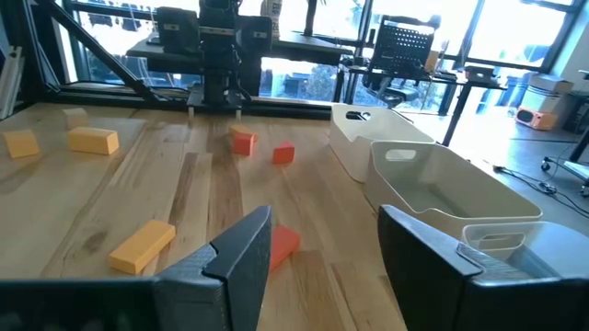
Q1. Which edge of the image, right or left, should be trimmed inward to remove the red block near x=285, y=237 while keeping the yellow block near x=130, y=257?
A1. Right.

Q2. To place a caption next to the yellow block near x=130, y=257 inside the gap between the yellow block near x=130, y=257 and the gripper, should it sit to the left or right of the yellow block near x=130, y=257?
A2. Right.

